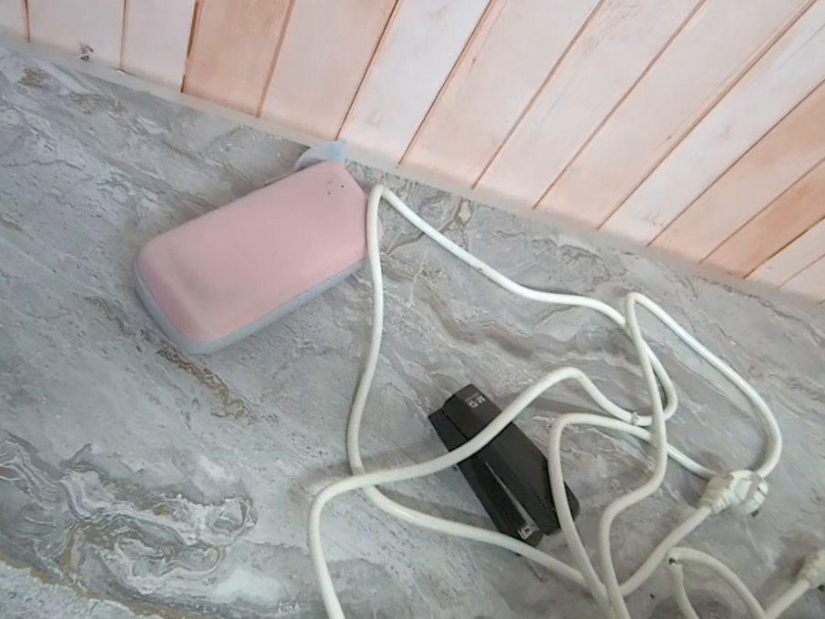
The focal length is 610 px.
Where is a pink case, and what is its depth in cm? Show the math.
Location: (232, 268)
Opposite edges: (232, 202), (284, 314)
Size in the image = √((284 − 232)² + (314 − 202)²) = 123 px
Real size ≈ 7.3 cm
Depth = focal length × real size ÷ size in the image = 610 × 7.3 ÷ 123 = 36.2 cm
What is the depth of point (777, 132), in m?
0.524
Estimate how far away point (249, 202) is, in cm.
38.5
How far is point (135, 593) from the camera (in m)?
0.301
